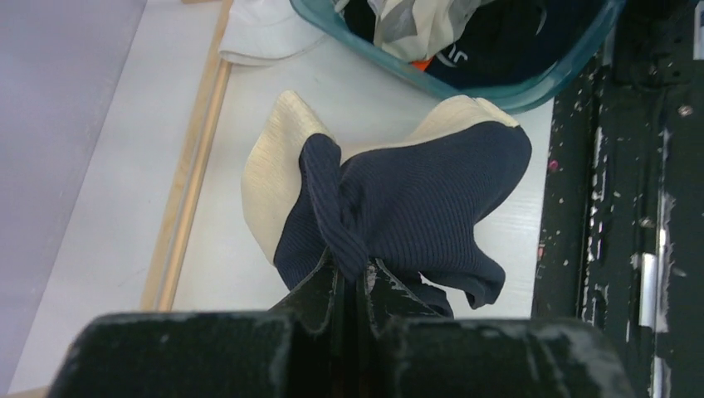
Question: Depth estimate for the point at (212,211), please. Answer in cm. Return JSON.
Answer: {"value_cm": 51.4}

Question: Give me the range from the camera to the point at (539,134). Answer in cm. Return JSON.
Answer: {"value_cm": 41.5}

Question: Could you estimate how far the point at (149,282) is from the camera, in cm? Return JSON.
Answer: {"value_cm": 46.8}

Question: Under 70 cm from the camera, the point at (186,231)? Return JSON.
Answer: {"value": true}

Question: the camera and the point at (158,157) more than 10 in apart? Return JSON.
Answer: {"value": true}

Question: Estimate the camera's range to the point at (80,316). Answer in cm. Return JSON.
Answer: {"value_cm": 53.5}

